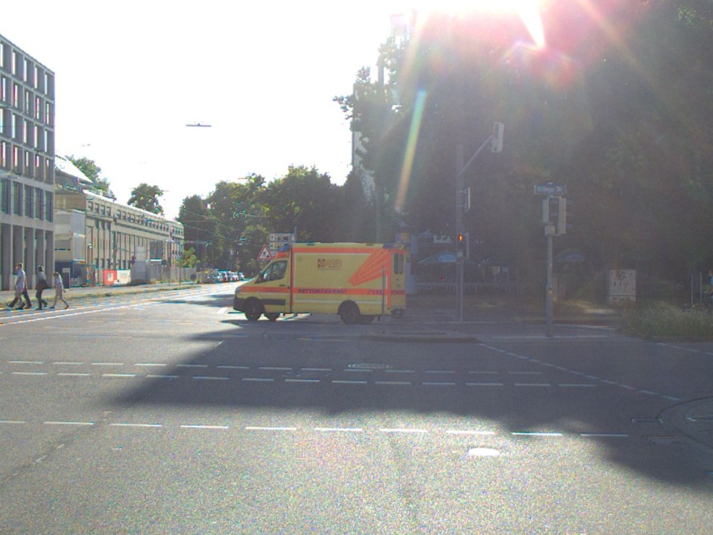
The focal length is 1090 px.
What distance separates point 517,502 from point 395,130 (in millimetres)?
41829

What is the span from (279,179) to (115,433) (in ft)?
223

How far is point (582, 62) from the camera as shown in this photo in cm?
4300

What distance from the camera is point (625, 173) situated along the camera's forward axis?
42790 millimetres

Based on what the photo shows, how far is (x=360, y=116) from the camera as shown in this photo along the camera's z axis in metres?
52.6

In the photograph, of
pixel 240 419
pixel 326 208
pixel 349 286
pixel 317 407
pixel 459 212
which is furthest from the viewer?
pixel 326 208

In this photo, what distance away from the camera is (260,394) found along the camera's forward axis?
14.4 metres

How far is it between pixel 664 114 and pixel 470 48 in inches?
358

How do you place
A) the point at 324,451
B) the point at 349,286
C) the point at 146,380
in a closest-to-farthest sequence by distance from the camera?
the point at 324,451 < the point at 146,380 < the point at 349,286

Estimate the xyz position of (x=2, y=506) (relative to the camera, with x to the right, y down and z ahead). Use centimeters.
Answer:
(-237, 153, 730)

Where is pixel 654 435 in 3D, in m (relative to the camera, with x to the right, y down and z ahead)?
(3.11, 1.67, 11.25)

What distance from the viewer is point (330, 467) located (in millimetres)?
9075

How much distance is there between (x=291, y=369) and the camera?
17967mm

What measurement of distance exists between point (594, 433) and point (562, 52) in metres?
34.3

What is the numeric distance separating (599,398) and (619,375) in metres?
3.21

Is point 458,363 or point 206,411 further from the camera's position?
point 458,363

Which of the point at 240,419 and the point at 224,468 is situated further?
the point at 240,419

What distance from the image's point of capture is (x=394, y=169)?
48.8 meters

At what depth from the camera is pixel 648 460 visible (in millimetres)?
9654

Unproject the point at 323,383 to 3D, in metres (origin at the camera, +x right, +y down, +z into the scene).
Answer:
(-0.48, 1.63, 16.00)

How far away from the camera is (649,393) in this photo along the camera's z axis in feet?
49.6

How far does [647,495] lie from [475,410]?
5.04 metres

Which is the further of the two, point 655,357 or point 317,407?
point 655,357
